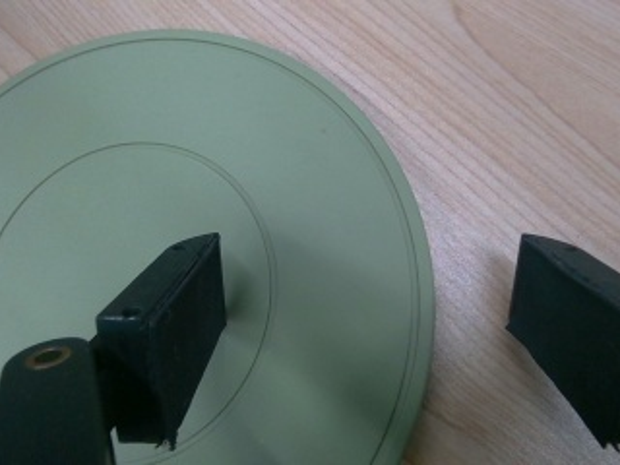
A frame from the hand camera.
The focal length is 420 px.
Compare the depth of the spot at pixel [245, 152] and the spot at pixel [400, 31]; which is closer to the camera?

The spot at pixel [245, 152].

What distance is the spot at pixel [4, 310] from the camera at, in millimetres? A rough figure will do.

~102 millimeters.

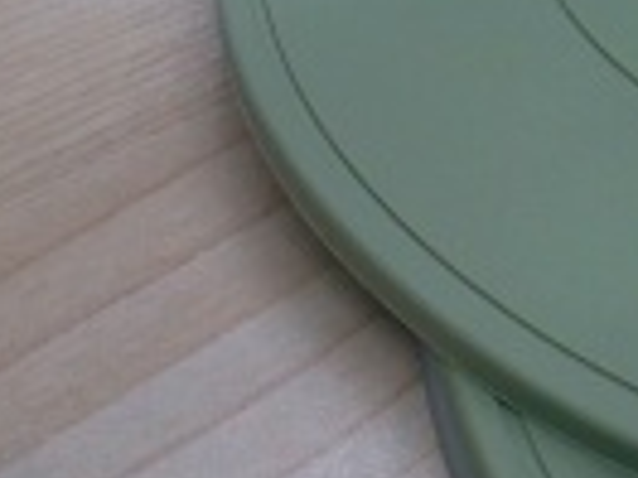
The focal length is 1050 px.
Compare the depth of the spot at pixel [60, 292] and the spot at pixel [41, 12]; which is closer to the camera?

The spot at pixel [60, 292].

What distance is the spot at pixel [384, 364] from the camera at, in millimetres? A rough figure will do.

~124 millimeters.

